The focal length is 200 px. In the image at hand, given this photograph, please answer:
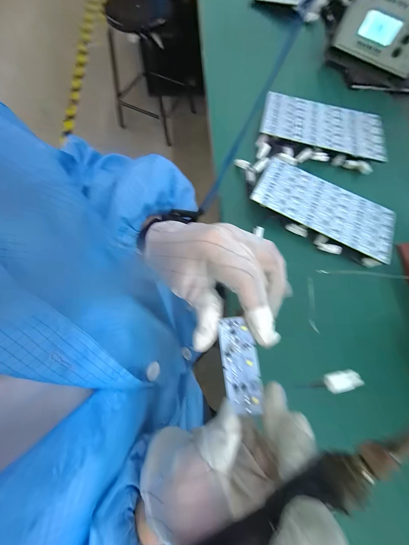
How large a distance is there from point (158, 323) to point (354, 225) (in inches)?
11.37

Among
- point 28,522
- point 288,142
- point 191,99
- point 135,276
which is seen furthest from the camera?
point 191,99

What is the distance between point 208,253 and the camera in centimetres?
13.8

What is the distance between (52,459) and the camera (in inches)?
4.74

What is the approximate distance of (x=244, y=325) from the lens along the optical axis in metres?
0.144

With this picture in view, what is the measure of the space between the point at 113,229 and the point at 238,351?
0.493ft

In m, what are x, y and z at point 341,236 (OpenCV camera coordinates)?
(0.180, -0.048, 0.265)

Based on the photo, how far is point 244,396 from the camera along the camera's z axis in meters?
0.139

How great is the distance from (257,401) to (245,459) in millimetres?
45

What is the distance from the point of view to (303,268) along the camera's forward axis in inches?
10.79

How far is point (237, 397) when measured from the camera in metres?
0.139

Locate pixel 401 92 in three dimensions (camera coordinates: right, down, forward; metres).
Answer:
(0.374, -0.342, 0.381)

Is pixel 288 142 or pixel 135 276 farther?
pixel 288 142

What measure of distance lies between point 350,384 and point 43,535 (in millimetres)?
226

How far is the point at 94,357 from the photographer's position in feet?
0.492

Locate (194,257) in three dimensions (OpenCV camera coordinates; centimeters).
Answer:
(-0.7, -1.1, 14.3)

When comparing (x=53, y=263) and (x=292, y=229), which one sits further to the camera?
(x=292, y=229)

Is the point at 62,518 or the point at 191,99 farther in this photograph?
the point at 191,99

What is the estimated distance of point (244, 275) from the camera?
0.436ft

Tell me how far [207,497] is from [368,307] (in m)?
0.246

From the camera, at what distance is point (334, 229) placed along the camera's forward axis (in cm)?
26.7

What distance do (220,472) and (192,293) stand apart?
0.370ft

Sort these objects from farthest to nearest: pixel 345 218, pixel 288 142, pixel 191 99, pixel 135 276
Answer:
pixel 191 99 > pixel 288 142 > pixel 345 218 > pixel 135 276
